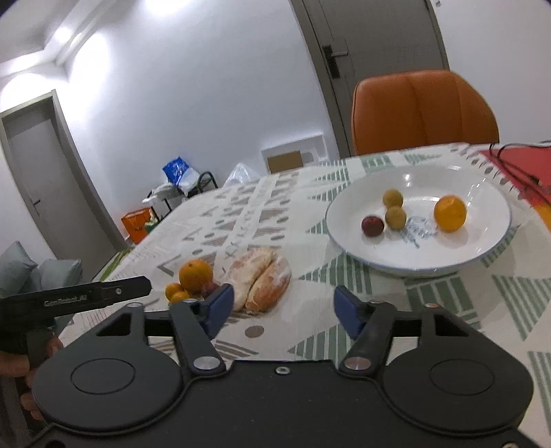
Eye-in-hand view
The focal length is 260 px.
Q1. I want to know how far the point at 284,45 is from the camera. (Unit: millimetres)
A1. About 1340 millimetres

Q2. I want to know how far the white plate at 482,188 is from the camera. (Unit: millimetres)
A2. About 229 millimetres

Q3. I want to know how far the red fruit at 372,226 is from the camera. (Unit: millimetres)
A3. About 266 millimetres

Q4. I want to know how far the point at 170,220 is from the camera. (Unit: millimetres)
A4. About 554 millimetres

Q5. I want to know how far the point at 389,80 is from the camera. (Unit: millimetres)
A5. About 636 millimetres

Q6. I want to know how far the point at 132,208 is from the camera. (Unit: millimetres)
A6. About 2364 millimetres

